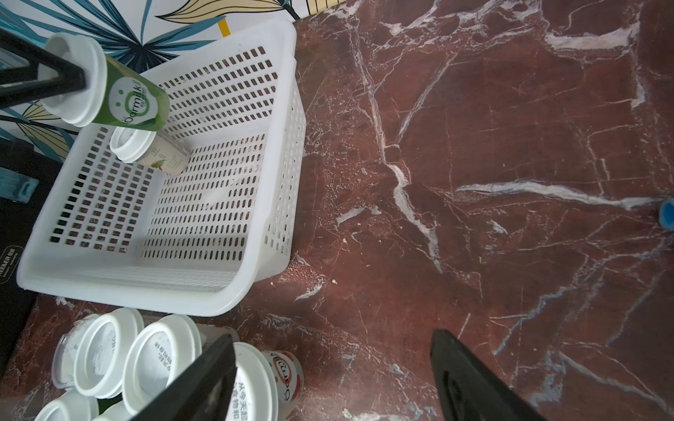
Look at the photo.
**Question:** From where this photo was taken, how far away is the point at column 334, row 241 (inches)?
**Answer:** Around 10.0 in

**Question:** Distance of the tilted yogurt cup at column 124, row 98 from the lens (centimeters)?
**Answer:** Around 22.1 cm

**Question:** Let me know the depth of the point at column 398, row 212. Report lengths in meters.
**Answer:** Around 0.239 m

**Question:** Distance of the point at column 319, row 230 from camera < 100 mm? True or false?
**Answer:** False

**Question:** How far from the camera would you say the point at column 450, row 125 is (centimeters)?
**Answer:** Around 24.8 cm

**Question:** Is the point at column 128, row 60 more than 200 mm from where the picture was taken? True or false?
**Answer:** True

